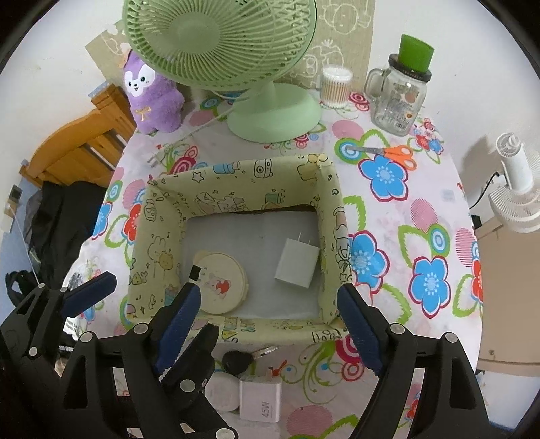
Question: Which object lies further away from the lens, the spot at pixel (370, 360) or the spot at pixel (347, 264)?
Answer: spot at pixel (347, 264)

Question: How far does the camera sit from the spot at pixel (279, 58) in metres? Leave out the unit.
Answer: 0.161

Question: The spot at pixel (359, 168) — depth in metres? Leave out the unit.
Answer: 0.286

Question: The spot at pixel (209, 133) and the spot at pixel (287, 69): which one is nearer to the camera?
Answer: spot at pixel (287, 69)

